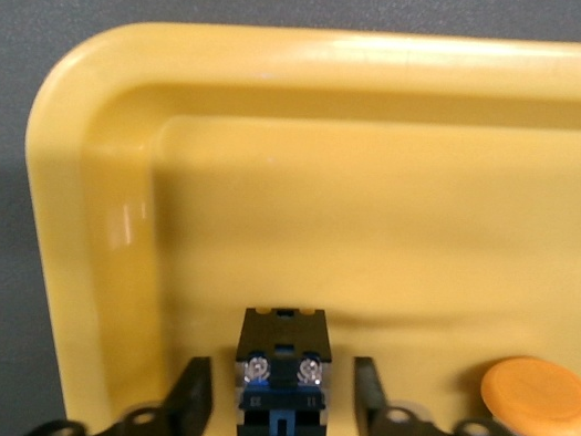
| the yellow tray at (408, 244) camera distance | 156 millimetres |
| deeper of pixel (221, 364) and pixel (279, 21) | pixel (221, 364) |
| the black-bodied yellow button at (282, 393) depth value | 130 millimetres |
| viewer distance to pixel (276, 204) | 151 millimetres |
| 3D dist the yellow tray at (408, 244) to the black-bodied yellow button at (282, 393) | 69 millimetres |
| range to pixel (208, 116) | 141 millimetres |
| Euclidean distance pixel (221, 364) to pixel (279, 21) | 126 millimetres |
